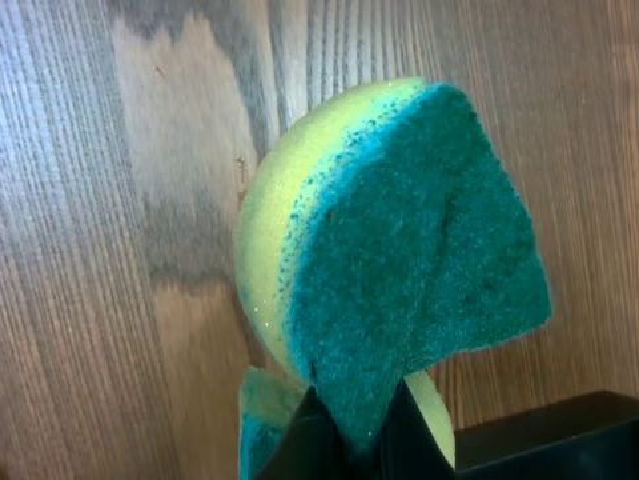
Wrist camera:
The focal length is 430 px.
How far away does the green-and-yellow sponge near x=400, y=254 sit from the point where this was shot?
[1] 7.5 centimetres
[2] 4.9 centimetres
1
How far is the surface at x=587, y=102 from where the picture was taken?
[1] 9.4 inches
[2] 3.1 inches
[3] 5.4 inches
1
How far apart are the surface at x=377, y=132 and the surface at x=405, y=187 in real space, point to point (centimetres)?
1.0 centimetres
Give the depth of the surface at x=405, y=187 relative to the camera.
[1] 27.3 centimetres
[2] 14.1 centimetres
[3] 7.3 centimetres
3
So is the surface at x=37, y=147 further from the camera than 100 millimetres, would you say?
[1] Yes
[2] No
1
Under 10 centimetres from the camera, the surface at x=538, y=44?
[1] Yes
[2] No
2
